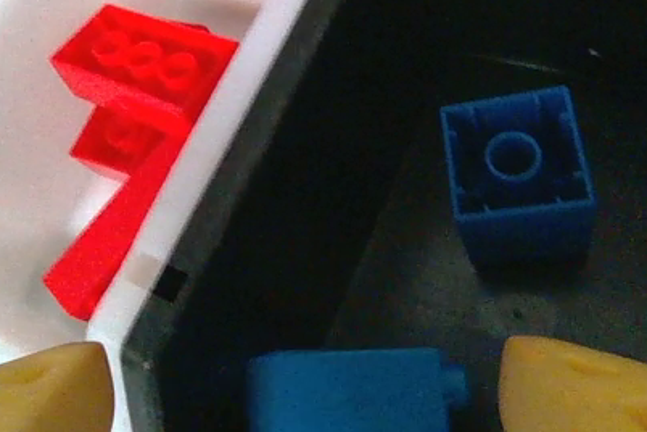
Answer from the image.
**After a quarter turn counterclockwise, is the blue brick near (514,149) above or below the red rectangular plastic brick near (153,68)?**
above

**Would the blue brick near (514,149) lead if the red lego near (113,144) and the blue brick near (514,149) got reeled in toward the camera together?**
yes

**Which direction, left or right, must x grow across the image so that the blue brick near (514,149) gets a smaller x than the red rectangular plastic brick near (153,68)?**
left

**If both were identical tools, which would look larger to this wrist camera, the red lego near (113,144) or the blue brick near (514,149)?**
the blue brick

